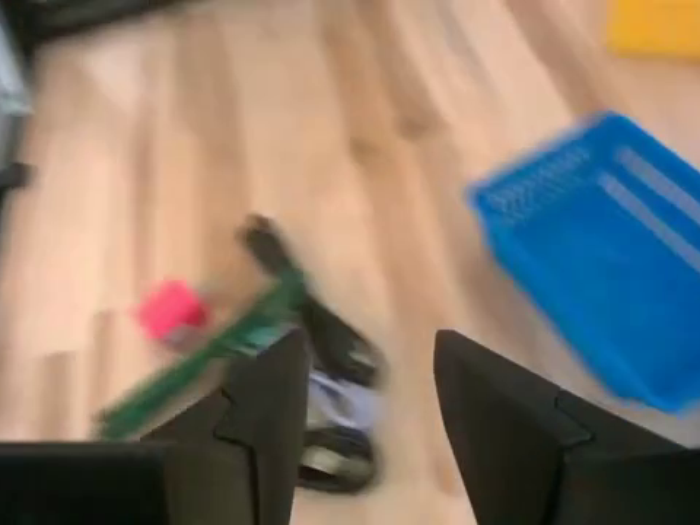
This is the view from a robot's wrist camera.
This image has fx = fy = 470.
Q: how far left right up down to get on the yellow basket located at (684, 28)
In cm, please. Tell me briefly.
A: It needs 25.6 cm to the right and 10.0 cm up.
Q: distance left right from fingers to the small blue basket located at (652, 267) in cm? Tell me briefly.
A: Probably 19.7 cm to the right.
Q: How far forward along the approach axis does the yellow basket located at (684, 28) sit relative to the gripper's fingertips in cm? Tell me briefly.
A: Around 29.6 cm forward.
